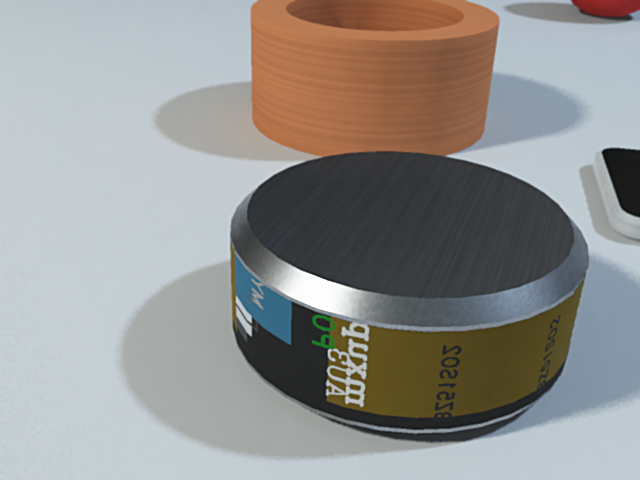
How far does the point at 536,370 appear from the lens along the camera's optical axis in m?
0.161

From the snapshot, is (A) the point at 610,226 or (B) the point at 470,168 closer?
(B) the point at 470,168

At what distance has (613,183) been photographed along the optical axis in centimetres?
26.6

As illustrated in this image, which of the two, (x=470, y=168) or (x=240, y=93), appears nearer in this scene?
(x=470, y=168)

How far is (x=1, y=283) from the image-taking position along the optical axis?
0.693 ft

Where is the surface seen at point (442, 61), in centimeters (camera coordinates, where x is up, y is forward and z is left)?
(6.8, 28.4, -4.6)

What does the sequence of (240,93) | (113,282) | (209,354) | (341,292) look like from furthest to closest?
(240,93)
(113,282)
(209,354)
(341,292)

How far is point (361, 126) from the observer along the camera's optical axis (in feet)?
0.954

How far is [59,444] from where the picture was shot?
0.515ft

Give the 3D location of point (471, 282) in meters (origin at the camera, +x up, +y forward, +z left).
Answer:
(-0.009, 0.152, -0.031)

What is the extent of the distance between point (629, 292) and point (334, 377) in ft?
0.352

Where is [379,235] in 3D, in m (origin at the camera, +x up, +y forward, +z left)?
(0.001, 0.169, -0.013)

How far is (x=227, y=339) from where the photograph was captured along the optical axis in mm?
191

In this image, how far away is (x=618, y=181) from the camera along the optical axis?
267 mm

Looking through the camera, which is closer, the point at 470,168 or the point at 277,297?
the point at 277,297

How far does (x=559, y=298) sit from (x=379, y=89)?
0.487ft

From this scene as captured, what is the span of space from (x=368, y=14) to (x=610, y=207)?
6.35 inches

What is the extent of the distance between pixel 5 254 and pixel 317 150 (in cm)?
12.7

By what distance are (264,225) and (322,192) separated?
2.3 centimetres

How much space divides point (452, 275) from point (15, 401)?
0.101m

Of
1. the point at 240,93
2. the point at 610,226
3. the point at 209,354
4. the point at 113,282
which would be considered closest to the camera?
the point at 209,354

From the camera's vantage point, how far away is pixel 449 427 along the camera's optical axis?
15.7 centimetres

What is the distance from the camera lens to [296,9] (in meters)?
0.338
